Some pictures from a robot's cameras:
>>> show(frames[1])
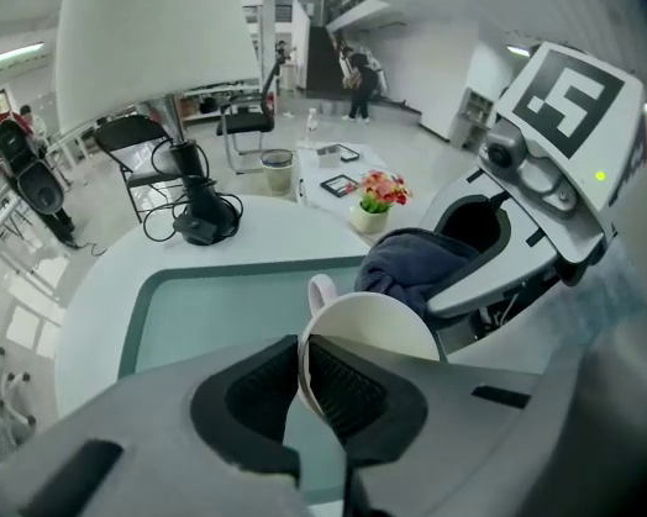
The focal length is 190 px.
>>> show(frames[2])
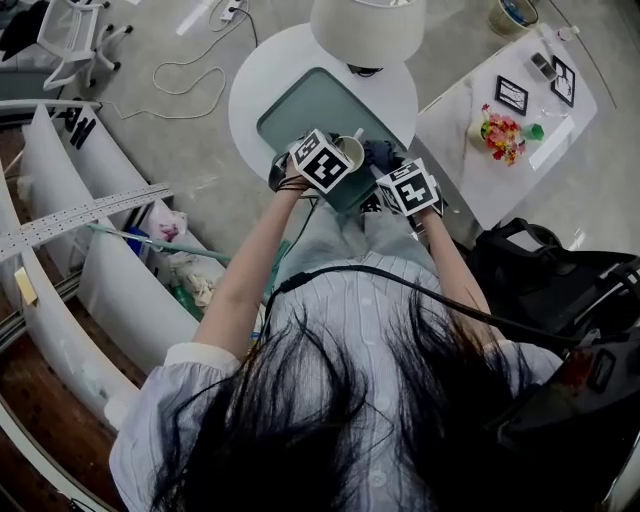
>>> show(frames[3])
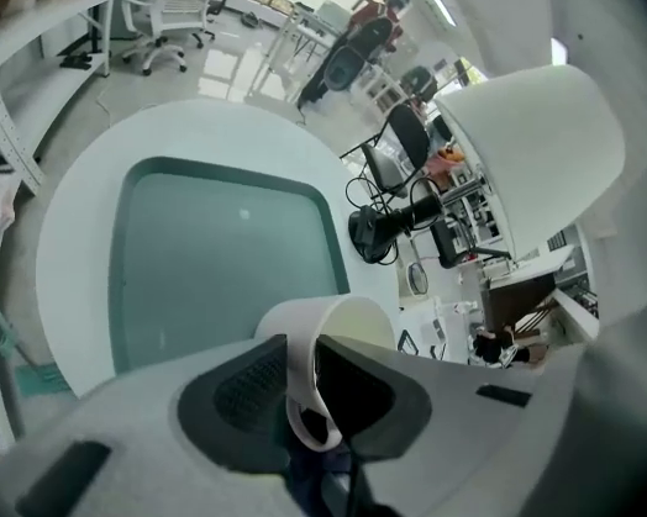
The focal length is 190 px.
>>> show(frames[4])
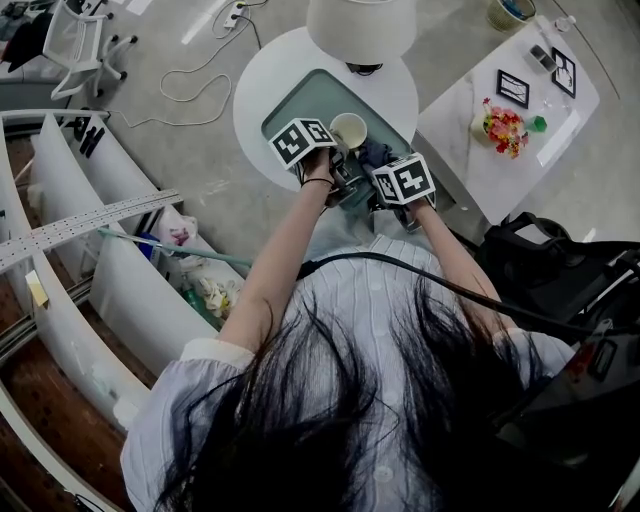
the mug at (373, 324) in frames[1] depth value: 5 inches.
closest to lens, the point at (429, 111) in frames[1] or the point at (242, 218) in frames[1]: The point at (242, 218) in frames[1].
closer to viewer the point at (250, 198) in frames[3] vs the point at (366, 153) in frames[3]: The point at (250, 198) in frames[3].
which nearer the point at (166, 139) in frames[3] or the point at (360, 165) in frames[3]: The point at (166, 139) in frames[3].
